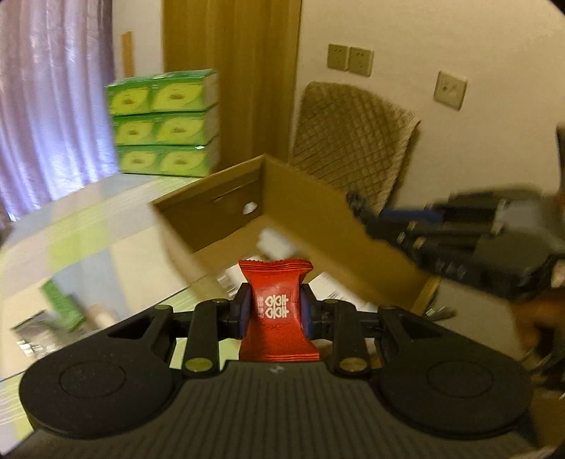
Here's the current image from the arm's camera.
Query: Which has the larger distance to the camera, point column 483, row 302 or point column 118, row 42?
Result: point column 118, row 42
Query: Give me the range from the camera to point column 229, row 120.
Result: 78.9 centimetres
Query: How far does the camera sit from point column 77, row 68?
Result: 85.2 centimetres
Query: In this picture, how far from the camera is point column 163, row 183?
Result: 58.7 centimetres
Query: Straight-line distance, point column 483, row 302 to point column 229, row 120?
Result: 99.2 centimetres
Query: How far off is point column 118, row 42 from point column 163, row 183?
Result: 87.7 centimetres
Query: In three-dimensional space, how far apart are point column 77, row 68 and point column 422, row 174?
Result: 157.7 centimetres
